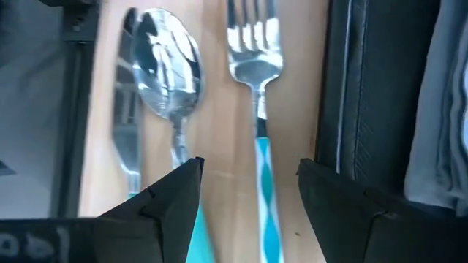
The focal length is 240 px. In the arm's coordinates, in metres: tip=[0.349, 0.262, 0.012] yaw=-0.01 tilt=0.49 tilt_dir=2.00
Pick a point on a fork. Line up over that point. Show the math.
Fork: at (257, 109)
Going straight down, the gripper lands at: (259, 169)
Gap right in the image ≈ -0.001 m
Gap up in the image ≈ 0.032 m
Image right, in the arm's axes = (cos(yaw), sin(yaw)) = (cos(-0.01), sin(-0.01)) = (1.000, -0.010)
Image up, in the arm's axes = (-sin(yaw), cos(yaw)) = (0.010, 1.000)
Move = gap right · image right + gap up · image up = -0.001 · (1.000, -0.010) + 0.032 · (0.010, 1.000) = (-0.001, 0.032) m
Target = tip + move = (0.349, 0.262) + (-0.001, 0.032) = (0.348, 0.294) m
Length of the move = √((-0.001)² + 0.032²) = 0.032 m
Lined up before moving (within 0.02 m)? 0.032 ≥ 0.02, so no
